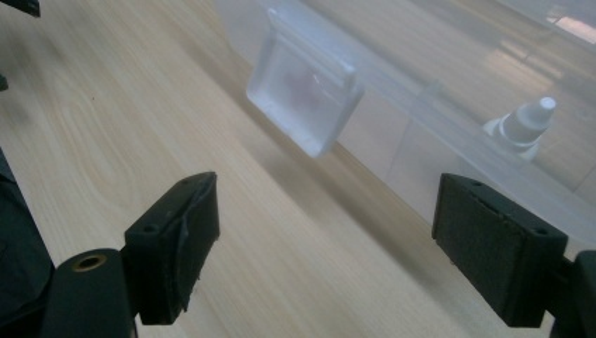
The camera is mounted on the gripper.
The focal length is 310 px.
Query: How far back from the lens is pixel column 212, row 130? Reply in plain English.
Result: The depth is 25.1 centimeters.
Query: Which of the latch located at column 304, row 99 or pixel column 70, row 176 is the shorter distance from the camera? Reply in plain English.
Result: That would be the latch located at column 304, row 99.
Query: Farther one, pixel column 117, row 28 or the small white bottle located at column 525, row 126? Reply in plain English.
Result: Probably pixel column 117, row 28.
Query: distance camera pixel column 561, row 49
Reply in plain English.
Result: Looks like 25.8 centimeters.
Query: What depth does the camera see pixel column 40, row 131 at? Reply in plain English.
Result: About 26.4 centimeters from the camera.
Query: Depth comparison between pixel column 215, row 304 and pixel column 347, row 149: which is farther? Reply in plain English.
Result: That's pixel column 347, row 149.
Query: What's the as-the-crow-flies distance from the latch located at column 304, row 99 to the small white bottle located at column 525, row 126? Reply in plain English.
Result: About 11.2 centimeters apart.
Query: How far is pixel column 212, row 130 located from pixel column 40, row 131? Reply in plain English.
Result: It comes to 15.5 centimeters.
